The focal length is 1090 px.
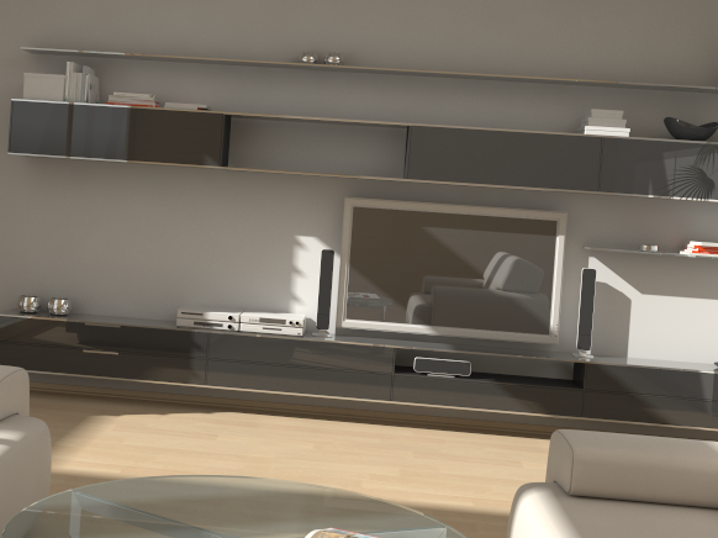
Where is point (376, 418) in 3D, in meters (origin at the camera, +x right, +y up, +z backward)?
(0.10, -0.84, -6.27)

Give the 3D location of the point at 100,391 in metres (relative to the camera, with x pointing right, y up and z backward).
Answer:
(-1.49, -0.71, -6.28)

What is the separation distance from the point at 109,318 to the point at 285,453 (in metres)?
1.48

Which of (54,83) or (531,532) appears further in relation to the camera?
(54,83)

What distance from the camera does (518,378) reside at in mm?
6183

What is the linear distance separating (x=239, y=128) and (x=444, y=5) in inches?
53.0

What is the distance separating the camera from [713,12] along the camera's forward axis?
242 inches

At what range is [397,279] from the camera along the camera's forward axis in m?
6.16

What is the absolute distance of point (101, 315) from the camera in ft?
20.5

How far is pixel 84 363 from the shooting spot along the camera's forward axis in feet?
19.6

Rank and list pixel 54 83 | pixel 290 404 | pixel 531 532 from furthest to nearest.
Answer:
pixel 290 404, pixel 54 83, pixel 531 532

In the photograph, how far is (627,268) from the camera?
625 cm

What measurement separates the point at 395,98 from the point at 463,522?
264 cm

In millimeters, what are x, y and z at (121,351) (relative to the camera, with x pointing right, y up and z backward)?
(-1308, -454, -5975)

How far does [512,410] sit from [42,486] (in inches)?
120

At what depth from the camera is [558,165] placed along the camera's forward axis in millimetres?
5913

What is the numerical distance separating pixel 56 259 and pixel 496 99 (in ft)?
8.80

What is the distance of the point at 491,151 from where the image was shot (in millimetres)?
5905

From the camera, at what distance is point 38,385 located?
6277mm

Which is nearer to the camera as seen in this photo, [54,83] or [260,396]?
[54,83]

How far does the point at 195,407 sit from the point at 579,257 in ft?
7.56

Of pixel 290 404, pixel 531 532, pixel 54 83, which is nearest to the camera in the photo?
pixel 531 532

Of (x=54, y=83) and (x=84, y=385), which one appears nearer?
(x=54, y=83)
